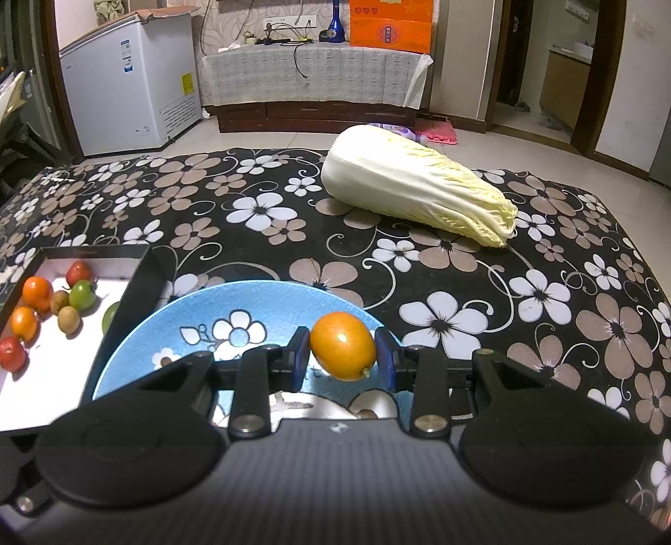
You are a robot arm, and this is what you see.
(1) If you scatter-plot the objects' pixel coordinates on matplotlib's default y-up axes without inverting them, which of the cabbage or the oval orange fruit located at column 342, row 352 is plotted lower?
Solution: the cabbage
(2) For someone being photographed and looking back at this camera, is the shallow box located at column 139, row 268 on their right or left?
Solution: right
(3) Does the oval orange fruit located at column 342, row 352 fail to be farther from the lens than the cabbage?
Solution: yes
